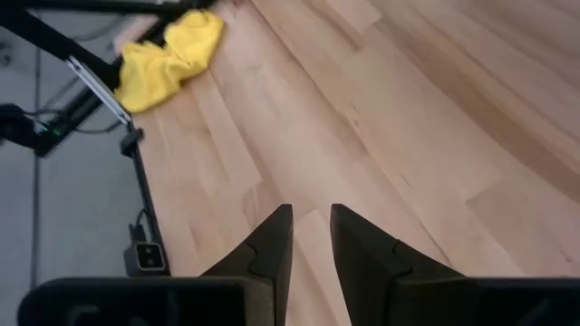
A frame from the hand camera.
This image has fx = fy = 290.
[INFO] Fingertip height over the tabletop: 0.245 metres
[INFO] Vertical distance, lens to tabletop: 0.348 metres
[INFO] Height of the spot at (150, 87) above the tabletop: 0.029 metres
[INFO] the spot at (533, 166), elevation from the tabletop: 0.000 metres
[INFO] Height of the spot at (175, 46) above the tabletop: 0.034 metres
